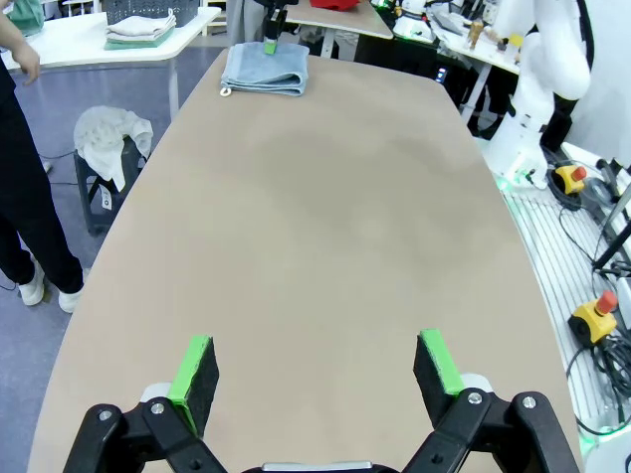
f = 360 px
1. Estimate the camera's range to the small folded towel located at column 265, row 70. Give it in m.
0.731 m
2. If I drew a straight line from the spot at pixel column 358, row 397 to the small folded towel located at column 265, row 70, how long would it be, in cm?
67.8 cm
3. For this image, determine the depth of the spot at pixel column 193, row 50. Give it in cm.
294.1 cm
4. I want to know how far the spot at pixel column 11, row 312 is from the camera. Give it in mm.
1118 mm
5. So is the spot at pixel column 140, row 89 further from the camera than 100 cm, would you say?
yep
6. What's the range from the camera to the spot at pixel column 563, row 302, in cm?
63.5 cm
